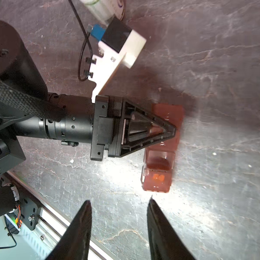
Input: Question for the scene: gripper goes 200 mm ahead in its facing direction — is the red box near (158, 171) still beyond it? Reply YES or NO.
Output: NO.
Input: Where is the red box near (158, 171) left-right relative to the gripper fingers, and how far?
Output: Right 57 mm.
